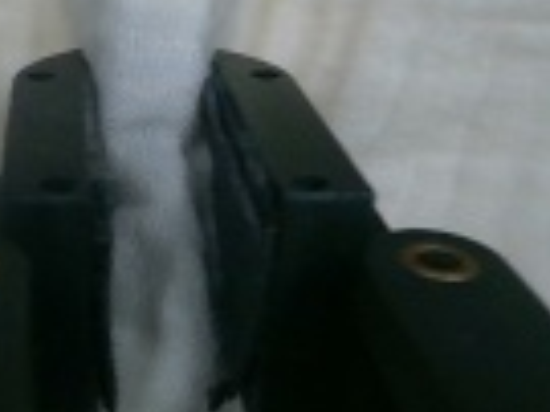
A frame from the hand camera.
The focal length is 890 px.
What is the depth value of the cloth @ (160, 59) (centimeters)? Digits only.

9.2

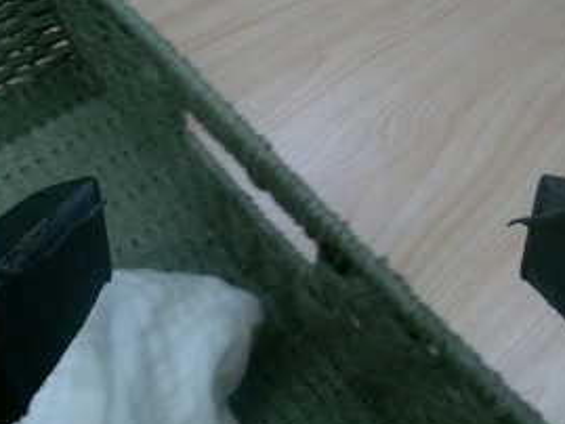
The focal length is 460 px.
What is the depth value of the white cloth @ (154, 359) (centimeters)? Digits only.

15.1

